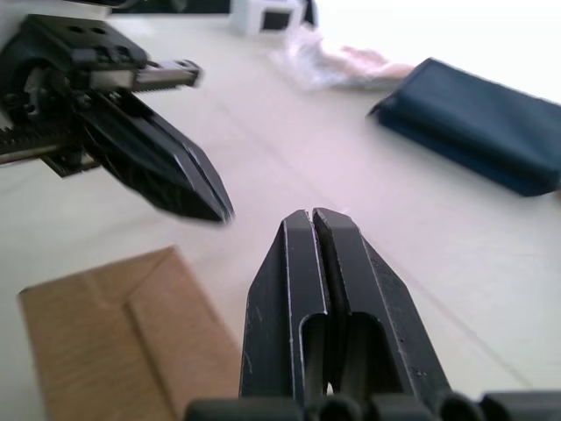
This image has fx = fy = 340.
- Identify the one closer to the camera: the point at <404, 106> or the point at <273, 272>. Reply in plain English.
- For the point at <404, 106> versus the point at <273, 272>, closer to the camera is the point at <273, 272>.
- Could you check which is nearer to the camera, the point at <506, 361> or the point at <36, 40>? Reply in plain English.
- Between the point at <506, 361> and the point at <36, 40>, the lens is nearest to the point at <36, 40>.
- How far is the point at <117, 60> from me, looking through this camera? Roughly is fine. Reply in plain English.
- The point at <117, 60> has a depth from the camera of 13 cm.
